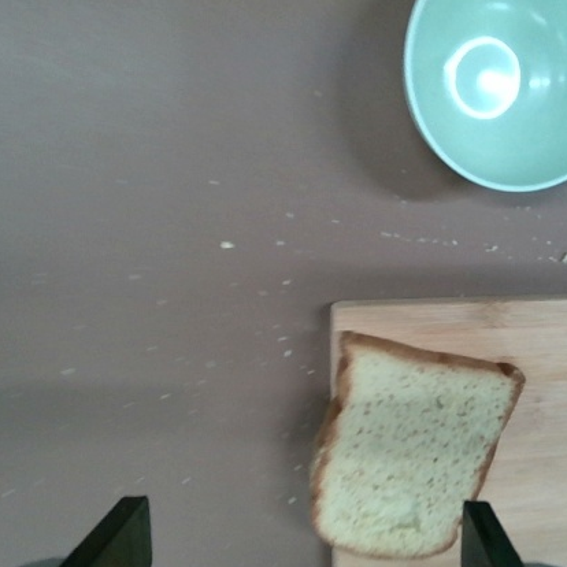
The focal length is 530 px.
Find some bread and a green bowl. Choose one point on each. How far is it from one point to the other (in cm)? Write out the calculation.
Bread: pixel (417, 417), depth ≈ 31.6 cm
Green bowl: pixel (523, 78), depth ≈ 28.8 cm
Difference across the image ≈ 19.8 cm
Depth difference = 31.6 - 28.8 = 2.8 cm
Distance = √(difference across the image² + depth difference²) = √(19.8² + 2.8²) = 20.0 cm
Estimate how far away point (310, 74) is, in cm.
28.6
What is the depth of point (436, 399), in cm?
31.5
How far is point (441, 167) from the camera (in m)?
0.31
